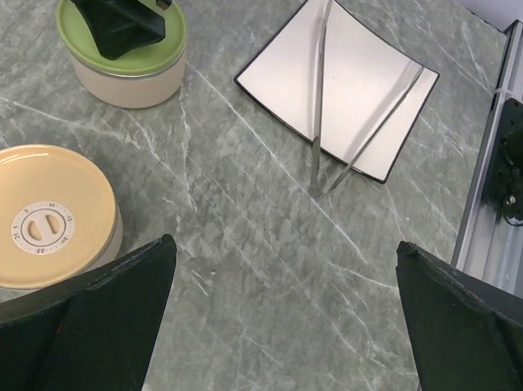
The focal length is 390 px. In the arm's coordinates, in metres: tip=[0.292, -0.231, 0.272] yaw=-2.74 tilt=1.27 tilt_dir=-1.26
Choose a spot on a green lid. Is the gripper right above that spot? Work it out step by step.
Green lid: pixel (144, 61)
Going straight down, the gripper lands at: (219, 312)
Gap right in the picture ≈ -0.098 m
Gap up in the picture ≈ 0.217 m
Picture right, in the arm's axes = (cos(yaw), sin(yaw)) = (cos(-2.74), sin(-2.74)) = (-0.920, -0.391)
Picture up, in the arm's axes = (-sin(yaw), cos(yaw)) = (0.391, -0.920)
Move = gap right × picture right + gap up × picture up = -0.098 × (-0.920, -0.391) + 0.217 × (0.391, -0.920) = (0.175, -0.161) m
Target = tip + move = (0.292, -0.231) + (0.175, -0.161) = (0.467, -0.392) m
Length of the move = √(0.175² + (-0.161)²) = 0.238 m
Lined up (within 0.02 m)? 0.238 ≥ 0.02, so no
